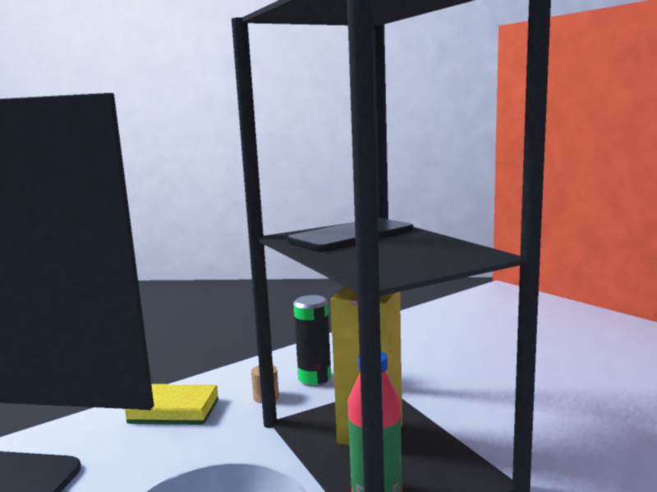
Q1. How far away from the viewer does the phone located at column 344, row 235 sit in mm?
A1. 677 millimetres

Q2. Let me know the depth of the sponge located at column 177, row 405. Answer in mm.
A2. 808 millimetres

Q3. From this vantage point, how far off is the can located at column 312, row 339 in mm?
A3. 874 millimetres

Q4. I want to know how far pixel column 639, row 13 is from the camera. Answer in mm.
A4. 1015 millimetres

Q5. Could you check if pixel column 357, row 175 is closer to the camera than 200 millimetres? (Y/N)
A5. N

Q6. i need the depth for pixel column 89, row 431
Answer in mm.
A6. 797 millimetres

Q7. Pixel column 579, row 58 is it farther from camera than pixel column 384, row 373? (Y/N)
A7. Y

